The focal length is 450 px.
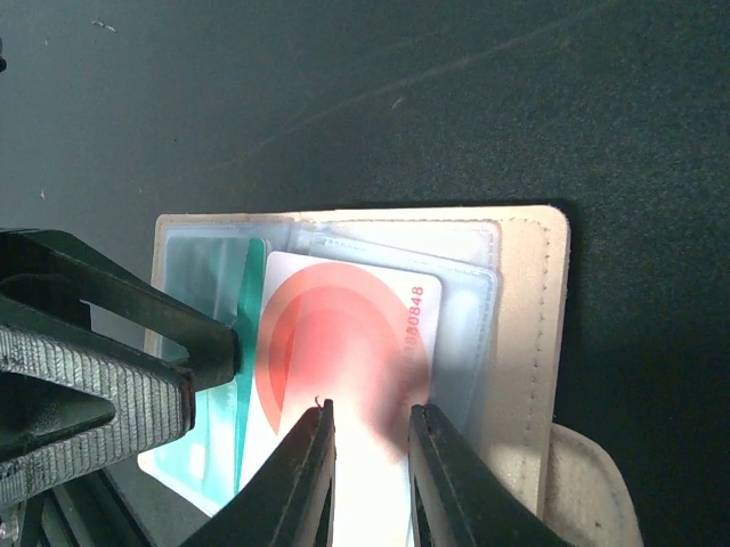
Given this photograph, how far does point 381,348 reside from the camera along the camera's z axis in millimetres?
102

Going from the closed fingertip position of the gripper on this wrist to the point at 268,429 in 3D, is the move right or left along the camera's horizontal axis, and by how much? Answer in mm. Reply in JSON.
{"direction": "left", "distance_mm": 28}

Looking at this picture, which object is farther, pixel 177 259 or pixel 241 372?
pixel 177 259

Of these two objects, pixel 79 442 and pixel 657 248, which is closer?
pixel 657 248

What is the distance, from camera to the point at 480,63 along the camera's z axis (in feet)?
0.321

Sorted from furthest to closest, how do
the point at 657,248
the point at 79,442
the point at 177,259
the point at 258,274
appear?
the point at 177,259
the point at 258,274
the point at 79,442
the point at 657,248

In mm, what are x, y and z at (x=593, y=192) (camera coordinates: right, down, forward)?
(43, -15, 82)

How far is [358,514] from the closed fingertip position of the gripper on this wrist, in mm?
25

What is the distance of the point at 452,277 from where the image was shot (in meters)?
0.093

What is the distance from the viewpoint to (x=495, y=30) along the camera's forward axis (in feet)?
0.315

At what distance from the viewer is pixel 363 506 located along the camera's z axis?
4.08 inches

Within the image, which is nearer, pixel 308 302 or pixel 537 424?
pixel 537 424

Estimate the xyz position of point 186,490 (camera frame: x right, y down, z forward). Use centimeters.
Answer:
(-6.0, 7.4, 15.3)

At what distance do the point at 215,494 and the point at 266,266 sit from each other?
0.077 meters

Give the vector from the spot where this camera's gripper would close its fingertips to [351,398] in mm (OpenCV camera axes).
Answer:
(-5, -4, 11)

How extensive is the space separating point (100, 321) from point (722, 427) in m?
0.247

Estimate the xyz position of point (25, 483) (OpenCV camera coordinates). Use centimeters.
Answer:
(-7.3, 4.6, 9.6)

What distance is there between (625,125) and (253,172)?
11.0 cm

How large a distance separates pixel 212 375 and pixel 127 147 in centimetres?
14.4

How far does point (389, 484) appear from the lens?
0.327 feet

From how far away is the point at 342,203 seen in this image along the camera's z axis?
0.123 m

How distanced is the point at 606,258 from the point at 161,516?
19.1 cm

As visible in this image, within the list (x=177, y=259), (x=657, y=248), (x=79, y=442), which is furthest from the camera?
(x=177, y=259)

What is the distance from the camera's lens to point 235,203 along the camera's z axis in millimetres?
156

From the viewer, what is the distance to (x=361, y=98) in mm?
120

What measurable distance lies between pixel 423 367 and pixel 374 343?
1.3 cm

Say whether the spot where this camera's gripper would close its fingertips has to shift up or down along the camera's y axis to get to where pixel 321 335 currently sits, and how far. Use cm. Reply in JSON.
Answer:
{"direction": "up", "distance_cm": 1.8}
